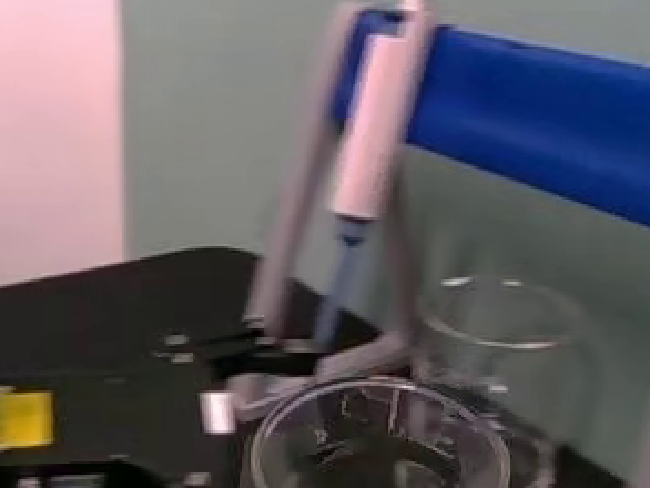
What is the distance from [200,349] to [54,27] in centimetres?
70.4

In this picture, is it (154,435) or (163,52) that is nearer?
(154,435)

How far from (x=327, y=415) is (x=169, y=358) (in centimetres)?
22.0

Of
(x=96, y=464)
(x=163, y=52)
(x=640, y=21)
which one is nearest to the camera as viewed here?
(x=96, y=464)

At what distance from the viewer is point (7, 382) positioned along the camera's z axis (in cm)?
34.6

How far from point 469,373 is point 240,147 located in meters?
0.445

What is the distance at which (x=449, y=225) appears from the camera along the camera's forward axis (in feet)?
2.081

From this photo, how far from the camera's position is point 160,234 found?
103.6 cm

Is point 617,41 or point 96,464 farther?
point 617,41

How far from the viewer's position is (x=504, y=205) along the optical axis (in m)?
0.589

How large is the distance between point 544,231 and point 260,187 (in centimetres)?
34.0

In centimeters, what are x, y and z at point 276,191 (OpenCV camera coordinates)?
(-4.5, -4.9, 81.2)

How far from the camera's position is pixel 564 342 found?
0.460m

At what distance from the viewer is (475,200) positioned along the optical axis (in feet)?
1.998

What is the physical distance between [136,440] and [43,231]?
0.774 metres

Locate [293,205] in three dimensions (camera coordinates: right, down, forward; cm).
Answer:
(-1.9, -2.5, 54.3)

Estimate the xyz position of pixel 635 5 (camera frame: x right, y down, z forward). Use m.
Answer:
(0.173, -0.133, 0.476)

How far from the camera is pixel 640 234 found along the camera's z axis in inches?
19.99

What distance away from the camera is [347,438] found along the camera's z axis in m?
0.167

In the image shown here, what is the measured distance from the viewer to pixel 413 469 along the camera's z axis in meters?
0.167

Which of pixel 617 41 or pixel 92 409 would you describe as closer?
pixel 92 409

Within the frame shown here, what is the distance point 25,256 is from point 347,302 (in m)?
0.493

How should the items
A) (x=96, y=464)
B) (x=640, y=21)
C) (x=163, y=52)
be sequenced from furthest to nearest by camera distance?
1. (x=163, y=52)
2. (x=640, y=21)
3. (x=96, y=464)
